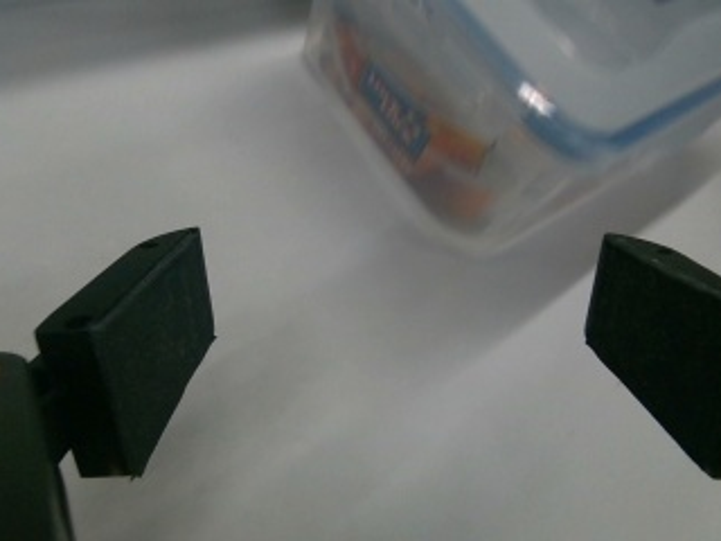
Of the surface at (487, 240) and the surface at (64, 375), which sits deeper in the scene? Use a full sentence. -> Of the surface at (487, 240) and the surface at (64, 375), the camera is farther from the surface at (487, 240).
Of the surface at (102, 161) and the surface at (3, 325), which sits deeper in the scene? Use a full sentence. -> Of the surface at (102, 161) and the surface at (3, 325), the camera is farther from the surface at (102, 161).
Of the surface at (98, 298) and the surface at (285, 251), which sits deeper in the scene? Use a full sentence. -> Of the surface at (98, 298) and the surface at (285, 251), the camera is farther from the surface at (285, 251).
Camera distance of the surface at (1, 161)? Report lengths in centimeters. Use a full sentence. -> The depth of the surface at (1, 161) is 13.9 centimeters.
